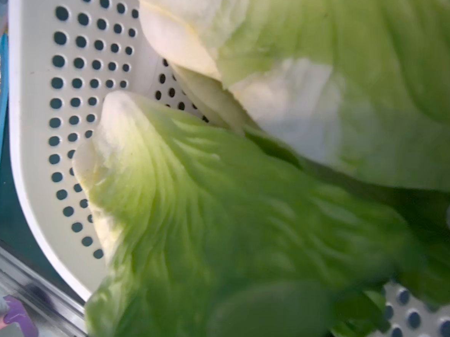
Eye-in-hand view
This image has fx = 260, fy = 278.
Operator: How far does the cabbage near 400,74 sit from the gripper fingertips in cm? Format: JSON
Robot: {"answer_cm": 9.7}
